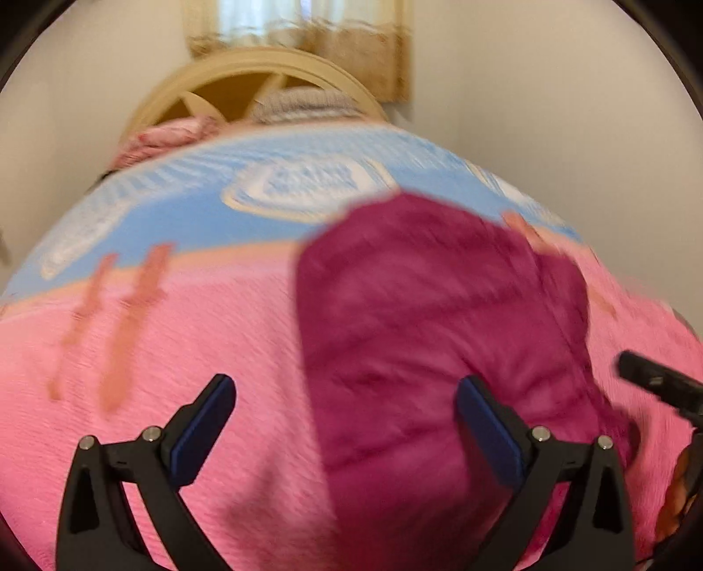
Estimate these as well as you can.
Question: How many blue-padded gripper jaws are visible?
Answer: Two jaws

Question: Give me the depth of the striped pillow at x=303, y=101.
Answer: 111.9 cm

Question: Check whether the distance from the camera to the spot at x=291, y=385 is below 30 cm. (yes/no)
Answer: Yes

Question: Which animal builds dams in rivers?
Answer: The beaver

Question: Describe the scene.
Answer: A bed with a pink and blue cover stands in a room with pale walls, with a curved headboard and a curtained window at the far end. A puffy purple item lies on the bed, and two dark gripper jaws with blue pads reach in from the bottom. Part of a hand shows at the right edge.

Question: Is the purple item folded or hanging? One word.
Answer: Folded

